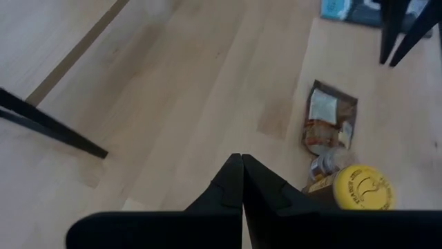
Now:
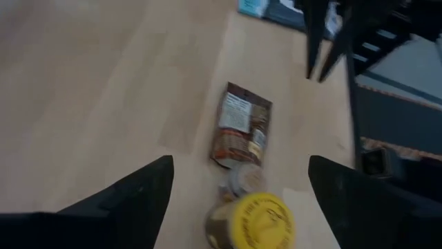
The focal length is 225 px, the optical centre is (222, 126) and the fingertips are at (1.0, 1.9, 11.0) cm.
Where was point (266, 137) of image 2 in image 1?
[352, 129]
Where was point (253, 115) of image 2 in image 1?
[340, 109]
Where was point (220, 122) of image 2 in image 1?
[310, 114]
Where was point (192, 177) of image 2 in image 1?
[286, 159]
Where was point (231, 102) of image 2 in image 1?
[319, 97]
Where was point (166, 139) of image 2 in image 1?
[264, 127]
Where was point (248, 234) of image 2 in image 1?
[354, 194]
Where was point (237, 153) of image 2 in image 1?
[326, 141]
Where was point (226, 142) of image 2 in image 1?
[316, 131]
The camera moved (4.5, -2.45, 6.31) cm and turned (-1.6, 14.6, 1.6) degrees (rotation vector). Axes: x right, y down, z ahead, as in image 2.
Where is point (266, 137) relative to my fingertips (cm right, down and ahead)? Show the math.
Same point in image 1: (352, 129)
Lens distortion: small, but there's too little parallax to triangulate reliably
Estimated depth ~ 30.9 cm
Right of the camera = (x - centre x) * depth / focal length = (266 - 222) * 30.9 / 225 = 6.0 cm
Down from the camera = (y - centre y) * depth / focal length = (137 - 126) * 30.9 / 225 = 1.5 cm
Offset = (right, down, depth) - fingertips = (6.0, 1.5, 30.9) - (1.0, 1.9, 11.0) = (5.0, -0.4, 19.9) cm
Would closing now pinch that exact spot? no
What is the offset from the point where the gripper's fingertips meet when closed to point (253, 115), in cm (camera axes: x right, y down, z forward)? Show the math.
Same point in image 1: (340, 109)
Lens distortion: small
Without the rotation = (340, 109) rotated by (1.6, -14.6, -1.6) degrees = (274, 102)
Shift in x = 274 - 253 = 21 px
Pixels from centre = 274 - 222 = 52 px
Depth = (focal length * move right - pixels from centre * move ahead) / shift = (225 * 4.5 - 52 * 6.31) / 21 = (1012.5 - 328.12) / 21 = 684.38 / 21 = 32.6 cm
Right of the camera = (x - centre x) * depth / focal length = (253 - 222) * 32.6 / 225 = 4.5 cm
Down from the camera = (y - centre y) * depth / focal length = (115 - 126) * 32.6 / 225 = -1.6 cm
Offset = (right, down, depth) - fingertips = (4.5, -1.6, 32.6) - (1.0, 1.9, 11.0) = (3.5, -3.5, 21.6) cm
Would closing now pinch that exact spot? no
